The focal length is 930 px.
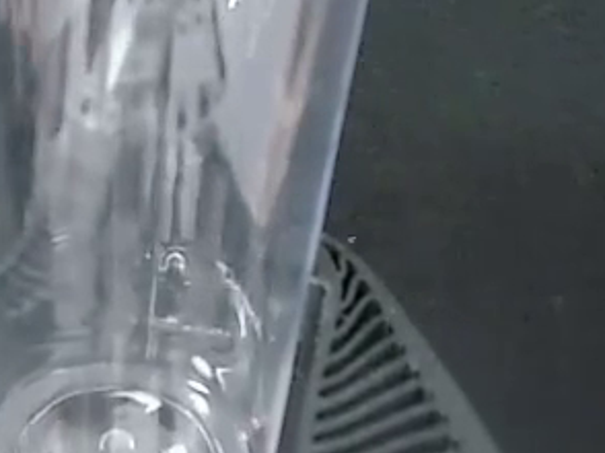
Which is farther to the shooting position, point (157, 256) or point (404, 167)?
point (404, 167)

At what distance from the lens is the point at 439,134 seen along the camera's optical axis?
0.767 feet

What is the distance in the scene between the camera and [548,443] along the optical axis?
21.8 cm

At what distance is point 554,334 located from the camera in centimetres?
22.4

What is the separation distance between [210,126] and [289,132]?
1.3cm

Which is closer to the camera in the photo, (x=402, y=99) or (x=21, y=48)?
(x=21, y=48)

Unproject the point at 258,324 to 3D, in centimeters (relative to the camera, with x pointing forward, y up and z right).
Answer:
(14.6, -1.5, -0.7)

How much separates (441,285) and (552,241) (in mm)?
28

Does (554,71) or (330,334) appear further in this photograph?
(554,71)

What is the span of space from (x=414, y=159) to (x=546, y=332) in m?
0.049

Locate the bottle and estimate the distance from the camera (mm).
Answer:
(157, 79), 118 mm

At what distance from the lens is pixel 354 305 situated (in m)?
0.154

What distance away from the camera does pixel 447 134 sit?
0.234 meters

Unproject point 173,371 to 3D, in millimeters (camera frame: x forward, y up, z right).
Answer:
(143, -22, -20)

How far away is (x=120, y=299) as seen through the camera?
13.5 centimetres

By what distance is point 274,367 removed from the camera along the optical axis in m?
0.152

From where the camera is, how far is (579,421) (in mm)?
219

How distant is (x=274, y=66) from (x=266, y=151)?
13mm
